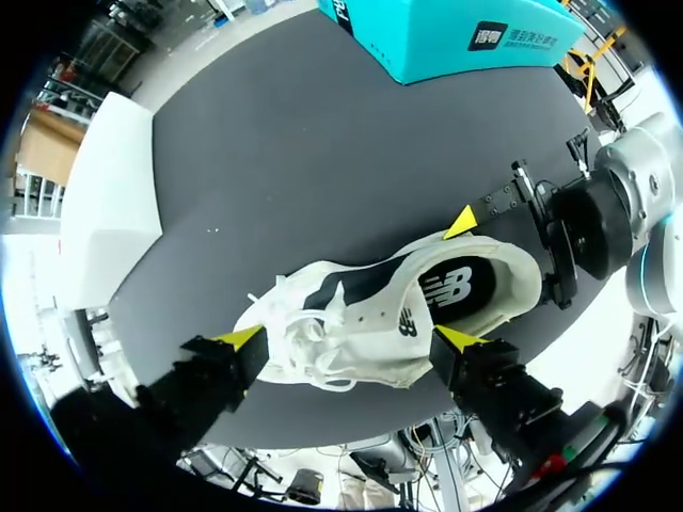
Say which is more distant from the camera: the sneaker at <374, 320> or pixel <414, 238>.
pixel <414, 238>

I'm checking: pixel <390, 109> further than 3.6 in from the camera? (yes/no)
yes

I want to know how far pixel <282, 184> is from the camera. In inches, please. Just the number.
9.5

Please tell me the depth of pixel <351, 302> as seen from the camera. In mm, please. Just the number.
156

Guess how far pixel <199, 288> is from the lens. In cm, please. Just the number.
26.1

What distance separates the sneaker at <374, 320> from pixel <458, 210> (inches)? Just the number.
6.2

